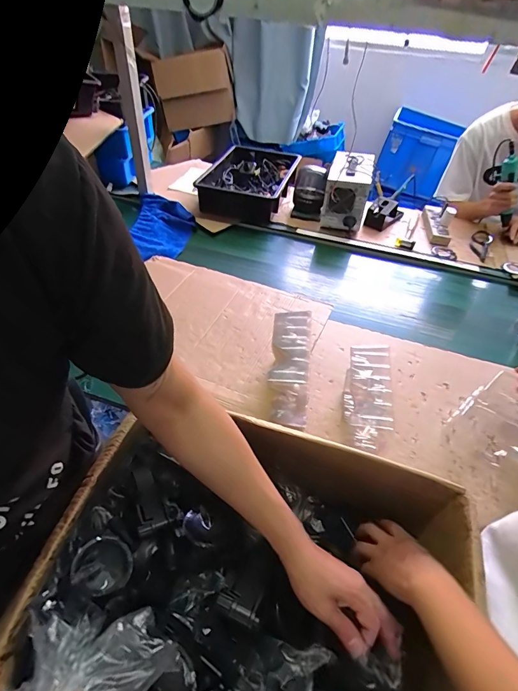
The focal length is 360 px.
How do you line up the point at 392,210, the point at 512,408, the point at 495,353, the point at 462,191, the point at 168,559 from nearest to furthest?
the point at 168,559
the point at 512,408
the point at 495,353
the point at 392,210
the point at 462,191

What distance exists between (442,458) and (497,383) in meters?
0.19

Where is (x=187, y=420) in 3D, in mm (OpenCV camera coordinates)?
(-80, 83, 392)

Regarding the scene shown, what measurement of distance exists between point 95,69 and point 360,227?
0.78 m

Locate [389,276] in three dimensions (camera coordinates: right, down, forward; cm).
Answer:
(35.0, -18.4, 97.9)

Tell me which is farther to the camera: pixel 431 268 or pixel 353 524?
pixel 431 268

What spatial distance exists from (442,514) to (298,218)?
884mm

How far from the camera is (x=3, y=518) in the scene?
0.34 meters

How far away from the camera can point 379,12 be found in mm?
452

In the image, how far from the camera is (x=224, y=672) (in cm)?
36.7

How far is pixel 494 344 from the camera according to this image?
0.86 metres

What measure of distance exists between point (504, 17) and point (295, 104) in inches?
63.76

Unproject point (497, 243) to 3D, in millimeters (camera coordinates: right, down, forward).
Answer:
(675, -288, 1050)

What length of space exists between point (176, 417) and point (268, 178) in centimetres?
99.2

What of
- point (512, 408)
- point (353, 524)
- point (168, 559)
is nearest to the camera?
point (168, 559)

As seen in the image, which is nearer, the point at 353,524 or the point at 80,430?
the point at 80,430

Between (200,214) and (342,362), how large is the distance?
2.066 feet

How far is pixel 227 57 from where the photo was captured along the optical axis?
5.642 feet

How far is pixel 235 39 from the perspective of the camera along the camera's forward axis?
1658 mm

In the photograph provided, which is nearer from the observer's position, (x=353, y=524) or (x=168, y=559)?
(x=168, y=559)

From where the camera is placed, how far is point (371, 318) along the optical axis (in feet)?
2.87

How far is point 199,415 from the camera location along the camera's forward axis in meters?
0.40

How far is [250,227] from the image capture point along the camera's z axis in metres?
1.06
